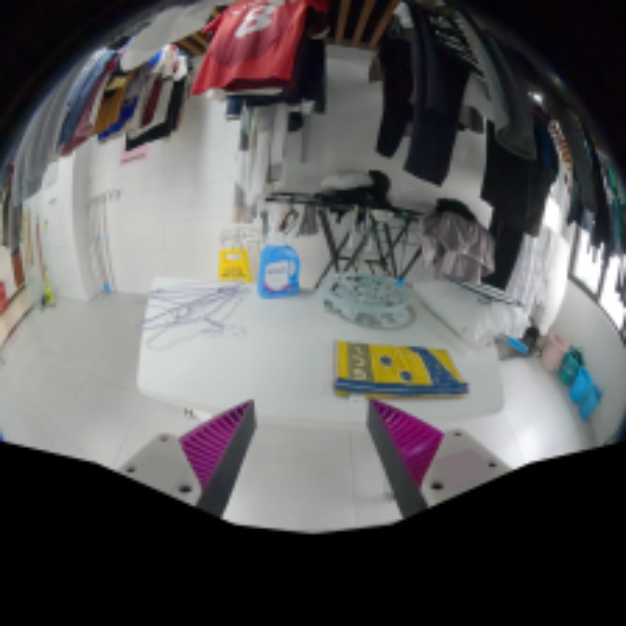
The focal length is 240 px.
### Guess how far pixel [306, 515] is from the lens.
Pixel [306, 515] sits 80.9 centimetres from the camera.

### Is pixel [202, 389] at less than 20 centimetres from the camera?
no

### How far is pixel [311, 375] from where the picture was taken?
In this image, the depth of pixel [311, 375] is roughly 55.0 centimetres.

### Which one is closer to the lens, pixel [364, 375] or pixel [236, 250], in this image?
Between pixel [364, 375] and pixel [236, 250], the one that comes first in depth is pixel [364, 375].

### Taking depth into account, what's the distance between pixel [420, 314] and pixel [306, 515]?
The direct distance between pixel [420, 314] and pixel [306, 515] works out to 101.5 centimetres.

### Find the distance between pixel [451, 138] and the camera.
Along the camera's viewing axis, pixel [451, 138] is 45.7 centimetres out.

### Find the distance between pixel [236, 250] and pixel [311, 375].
A string stretched from pixel [236, 250] to pixel [311, 375] would measure 148.6 centimetres.

